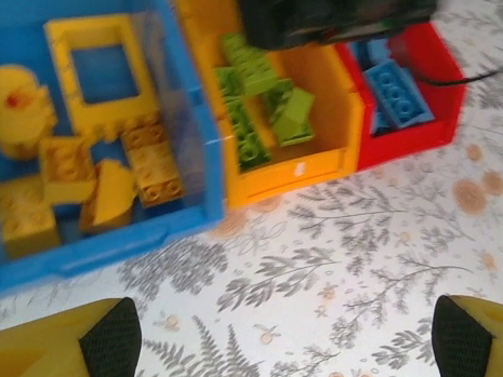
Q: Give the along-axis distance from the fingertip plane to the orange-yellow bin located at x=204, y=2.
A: 30.4 centimeters
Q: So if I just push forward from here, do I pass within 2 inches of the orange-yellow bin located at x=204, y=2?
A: No
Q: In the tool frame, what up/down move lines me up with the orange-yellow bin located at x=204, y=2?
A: 3.9 centimeters up
